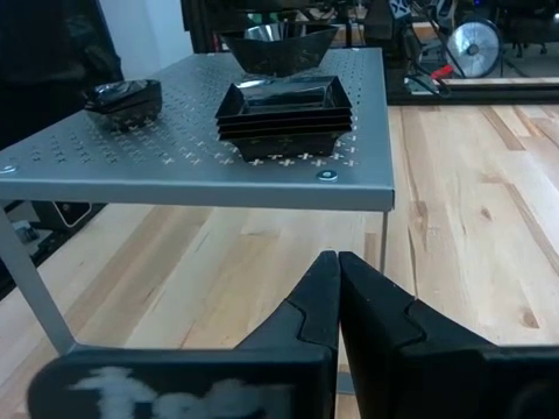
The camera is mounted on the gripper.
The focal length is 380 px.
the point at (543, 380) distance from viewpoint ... 3.4 cm
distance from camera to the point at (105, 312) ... 33.7 cm
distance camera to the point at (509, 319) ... 28.2 cm
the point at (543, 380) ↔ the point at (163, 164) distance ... 19.5 cm
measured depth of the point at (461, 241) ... 36.5 cm
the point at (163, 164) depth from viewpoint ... 20.5 cm
